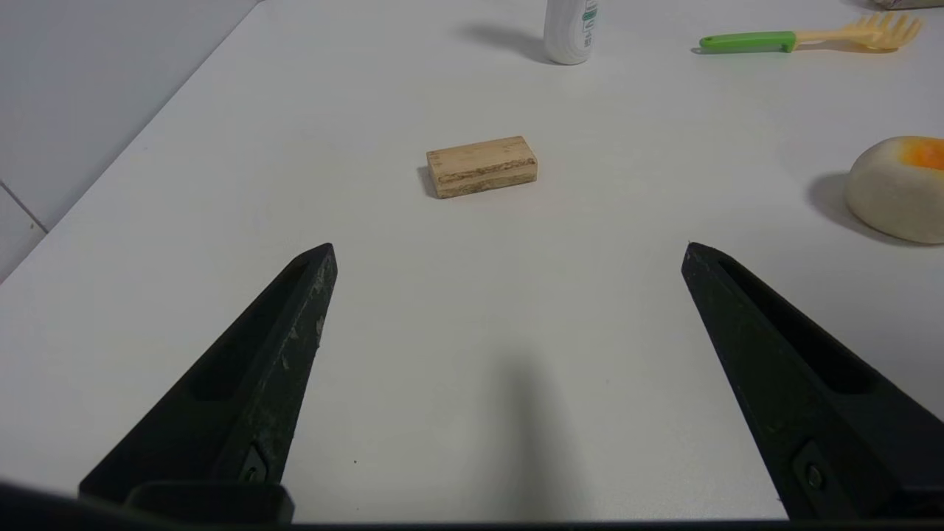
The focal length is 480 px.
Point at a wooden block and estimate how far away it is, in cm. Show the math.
Pixel: (481, 165)
Endpoints: (430, 176), (536, 157)
Apparent span = sqrt((536 - 430)**2 + (176 - 157)**2) = 108 px
Physical span ~ 7.4 cm
Distance from the camera = focal length * physical span / apparent span = 480 * 7.4 / 108 = 32.9 cm
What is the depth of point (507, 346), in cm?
24.9
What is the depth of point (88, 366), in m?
0.254
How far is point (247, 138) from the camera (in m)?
0.397
